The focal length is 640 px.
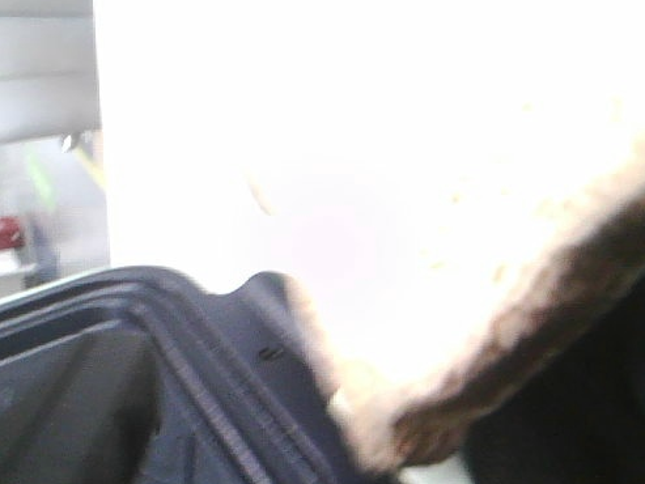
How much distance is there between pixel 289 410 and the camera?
0.14 meters

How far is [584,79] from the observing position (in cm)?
10.7

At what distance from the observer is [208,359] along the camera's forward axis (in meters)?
0.16

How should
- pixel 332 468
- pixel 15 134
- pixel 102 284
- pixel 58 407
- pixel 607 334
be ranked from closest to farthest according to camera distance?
pixel 58 407, pixel 607 334, pixel 332 468, pixel 102 284, pixel 15 134

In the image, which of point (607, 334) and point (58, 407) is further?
point (607, 334)

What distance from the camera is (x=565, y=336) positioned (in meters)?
0.10

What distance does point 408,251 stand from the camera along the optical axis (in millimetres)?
131

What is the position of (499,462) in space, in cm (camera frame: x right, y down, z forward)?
(2.3, 2.9, 8.5)

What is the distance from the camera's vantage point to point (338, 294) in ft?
0.48

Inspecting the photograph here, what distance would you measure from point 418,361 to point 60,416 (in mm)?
57

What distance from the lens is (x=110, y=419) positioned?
0.284ft

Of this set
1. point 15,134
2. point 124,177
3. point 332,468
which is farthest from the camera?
point 15,134

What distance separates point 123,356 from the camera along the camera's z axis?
0.337 feet

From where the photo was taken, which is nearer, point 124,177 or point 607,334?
point 607,334

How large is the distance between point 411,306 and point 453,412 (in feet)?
0.08

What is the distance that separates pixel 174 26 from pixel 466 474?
0.30 metres

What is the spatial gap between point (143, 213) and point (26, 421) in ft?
1.19

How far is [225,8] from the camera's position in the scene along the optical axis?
282 mm

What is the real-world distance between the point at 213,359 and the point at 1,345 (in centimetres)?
6.3

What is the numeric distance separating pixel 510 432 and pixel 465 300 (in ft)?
0.08

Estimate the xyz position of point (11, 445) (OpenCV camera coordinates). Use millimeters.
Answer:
(-39, 25, 80)

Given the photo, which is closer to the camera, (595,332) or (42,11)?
(595,332)

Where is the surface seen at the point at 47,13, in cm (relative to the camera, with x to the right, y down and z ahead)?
(-52.5, -43.6, 122.7)
